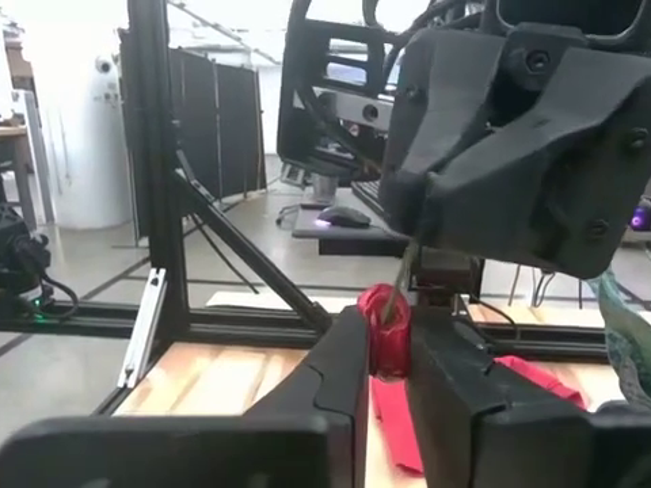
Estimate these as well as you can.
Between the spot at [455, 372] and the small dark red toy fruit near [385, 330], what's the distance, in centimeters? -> roughly 2.8 cm
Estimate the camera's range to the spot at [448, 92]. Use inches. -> About 4.9 in from the camera.
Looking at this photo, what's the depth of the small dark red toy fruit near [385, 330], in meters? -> It's roughly 0.097 m from the lens.
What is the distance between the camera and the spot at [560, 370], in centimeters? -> I'd estimate 55.2 cm.
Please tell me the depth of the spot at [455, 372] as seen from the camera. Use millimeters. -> Roughly 70 mm from the viewpoint.
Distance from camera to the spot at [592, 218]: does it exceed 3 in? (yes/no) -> yes
